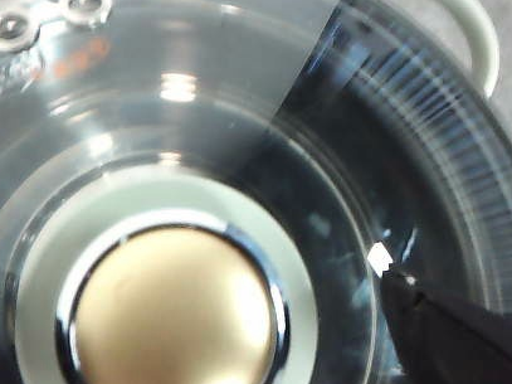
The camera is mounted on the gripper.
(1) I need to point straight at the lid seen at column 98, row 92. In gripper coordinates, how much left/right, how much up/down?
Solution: 3.2 cm left / 2.7 cm up.
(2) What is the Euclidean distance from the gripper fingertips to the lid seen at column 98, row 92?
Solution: 9.1 cm.
